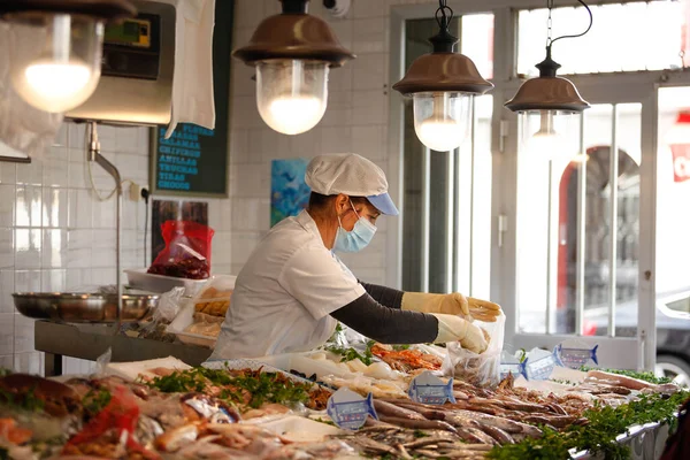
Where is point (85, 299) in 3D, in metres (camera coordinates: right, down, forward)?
(-0.84, 0.23, 2.96)

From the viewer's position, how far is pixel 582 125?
5.93 meters

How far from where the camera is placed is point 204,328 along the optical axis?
13.7 feet

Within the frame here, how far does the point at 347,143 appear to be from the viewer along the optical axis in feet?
21.7

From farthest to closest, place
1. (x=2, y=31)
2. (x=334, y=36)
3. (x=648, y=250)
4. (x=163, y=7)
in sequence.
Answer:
1. (x=648, y=250)
2. (x=163, y=7)
3. (x=334, y=36)
4. (x=2, y=31)

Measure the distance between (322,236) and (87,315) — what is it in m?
1.06

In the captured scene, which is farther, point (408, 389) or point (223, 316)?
point (223, 316)

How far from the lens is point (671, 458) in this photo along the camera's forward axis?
249cm

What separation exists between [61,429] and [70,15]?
968mm

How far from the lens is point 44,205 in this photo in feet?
18.1

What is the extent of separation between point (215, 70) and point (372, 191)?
3.73 m

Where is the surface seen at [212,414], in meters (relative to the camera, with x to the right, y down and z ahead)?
(-0.37, 0.51, 2.51)

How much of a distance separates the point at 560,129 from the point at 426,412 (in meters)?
1.64

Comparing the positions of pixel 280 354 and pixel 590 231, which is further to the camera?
pixel 590 231

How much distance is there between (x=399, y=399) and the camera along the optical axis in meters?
3.02

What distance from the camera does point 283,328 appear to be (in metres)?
3.57

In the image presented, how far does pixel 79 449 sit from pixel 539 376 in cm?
230

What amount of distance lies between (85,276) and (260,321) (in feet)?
8.54

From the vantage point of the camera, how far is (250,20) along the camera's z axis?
23.1 feet

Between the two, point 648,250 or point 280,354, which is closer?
point 280,354

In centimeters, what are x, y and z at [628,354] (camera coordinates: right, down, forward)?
(181, 80, 580)

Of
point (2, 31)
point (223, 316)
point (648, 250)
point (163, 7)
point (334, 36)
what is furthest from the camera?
point (648, 250)

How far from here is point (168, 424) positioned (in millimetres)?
2357
